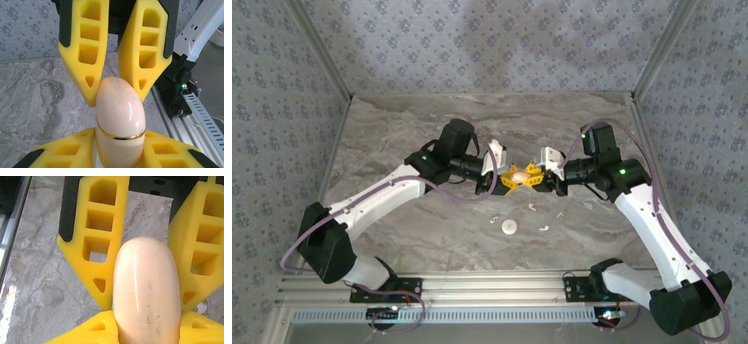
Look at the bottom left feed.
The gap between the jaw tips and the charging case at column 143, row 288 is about 22 millimetres.
